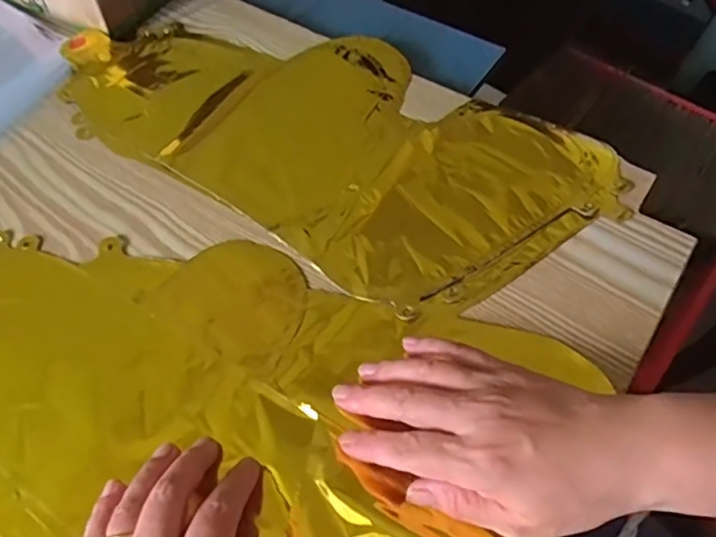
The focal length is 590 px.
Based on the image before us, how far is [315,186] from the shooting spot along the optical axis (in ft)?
1.400

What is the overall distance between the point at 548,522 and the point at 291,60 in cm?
41.4

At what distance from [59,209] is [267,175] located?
6.09 inches

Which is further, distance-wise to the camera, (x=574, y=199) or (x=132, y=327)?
(x=574, y=199)

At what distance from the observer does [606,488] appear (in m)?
0.272

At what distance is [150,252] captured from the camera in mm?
411

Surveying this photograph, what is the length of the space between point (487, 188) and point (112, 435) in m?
0.295

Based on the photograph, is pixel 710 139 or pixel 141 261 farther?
pixel 710 139

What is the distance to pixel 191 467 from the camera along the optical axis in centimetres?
30.3

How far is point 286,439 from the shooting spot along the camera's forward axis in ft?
1.079

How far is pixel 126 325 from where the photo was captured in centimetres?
37.3

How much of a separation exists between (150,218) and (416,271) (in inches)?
7.74

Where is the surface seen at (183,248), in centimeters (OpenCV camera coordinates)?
(-12.2, -1.4, 41.1)

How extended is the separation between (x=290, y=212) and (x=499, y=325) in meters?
0.165

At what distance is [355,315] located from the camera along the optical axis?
1.227ft

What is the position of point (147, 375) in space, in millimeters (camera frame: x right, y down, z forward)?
(-128, 65, 356)

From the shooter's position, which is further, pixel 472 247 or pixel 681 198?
pixel 681 198

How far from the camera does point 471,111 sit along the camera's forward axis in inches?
18.53

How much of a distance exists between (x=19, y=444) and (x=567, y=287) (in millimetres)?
346

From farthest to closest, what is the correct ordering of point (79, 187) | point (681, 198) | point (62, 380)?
1. point (681, 198)
2. point (79, 187)
3. point (62, 380)

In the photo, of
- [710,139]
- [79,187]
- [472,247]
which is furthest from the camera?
[710,139]

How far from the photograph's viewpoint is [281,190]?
43.2cm

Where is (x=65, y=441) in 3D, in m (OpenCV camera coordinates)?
(-0.168, 0.099, 0.336)
